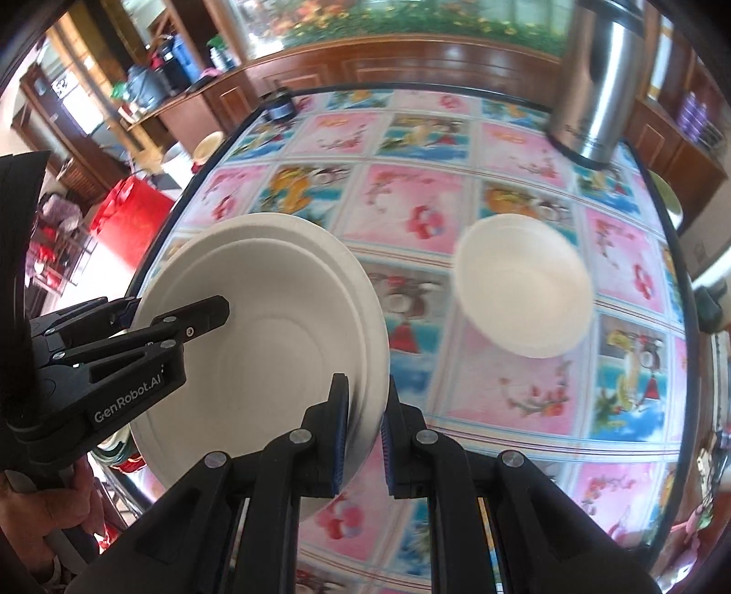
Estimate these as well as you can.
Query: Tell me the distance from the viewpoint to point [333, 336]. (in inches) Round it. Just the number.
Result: 6
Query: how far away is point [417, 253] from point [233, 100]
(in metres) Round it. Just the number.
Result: 1.42
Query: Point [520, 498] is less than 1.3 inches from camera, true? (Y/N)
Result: N
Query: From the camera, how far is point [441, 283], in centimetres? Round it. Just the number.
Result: 25
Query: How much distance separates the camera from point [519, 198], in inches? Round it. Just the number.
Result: 11
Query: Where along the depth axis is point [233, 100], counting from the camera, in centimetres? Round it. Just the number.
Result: 101
